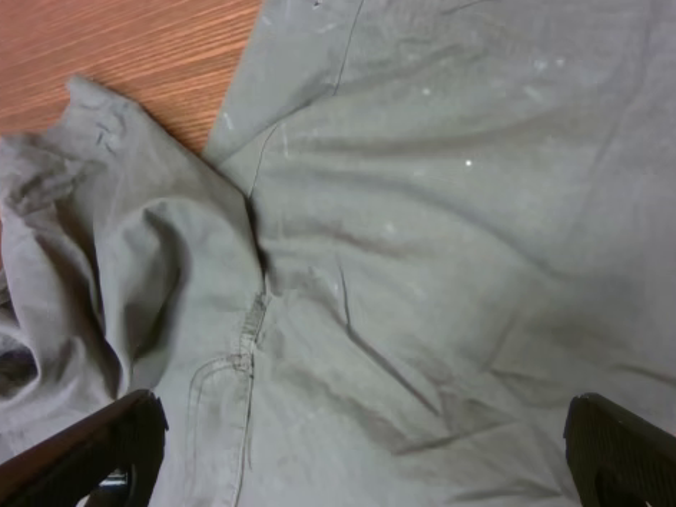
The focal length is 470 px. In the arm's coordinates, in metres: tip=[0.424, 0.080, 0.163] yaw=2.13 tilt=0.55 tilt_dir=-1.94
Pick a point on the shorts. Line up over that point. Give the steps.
Shorts: at (484, 206)
Spot straight below the gripper: (473, 313)
Gap right in the picture: about 0.006 m
Gap up in the picture: about 0.059 m
Picture right, in the arm's axes = (cos(yaw), sin(yaw)) = (cos(2.13), sin(2.13)) = (-0.531, 0.848)
Picture up, in the arm's axes = (-sin(yaw), cos(yaw)) = (-0.848, -0.531)
Move = gap right * picture right + gap up * picture up = 0.006 * (-0.531, 0.848) + 0.059 * (-0.848, -0.531) = (-0.053, -0.026) m
New position = tip + move = (0.424, 0.080) + (-0.053, -0.026) = (0.371, 0.054) m
Length of the move = sqrt((-0.053)^2 + (-0.026)^2) = 0.059 m
Lined up already (within 0.02 m)? 0.059 >= 0.02, so no
